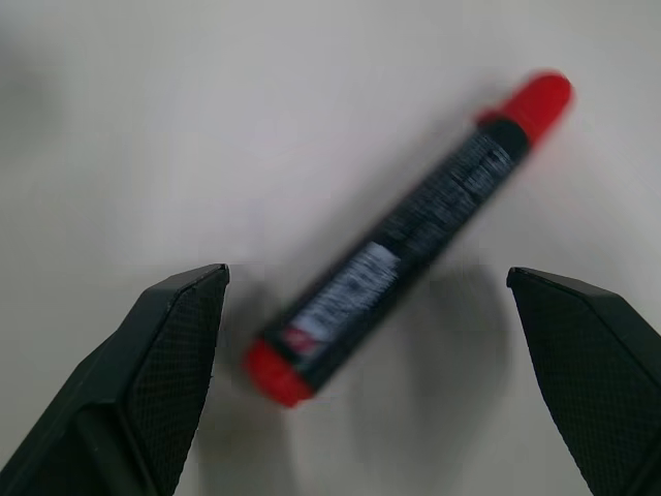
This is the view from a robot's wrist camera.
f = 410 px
marker visible	1
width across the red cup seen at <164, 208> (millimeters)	No red cup in view
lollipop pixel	Lollipop not found
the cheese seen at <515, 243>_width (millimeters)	Not in view
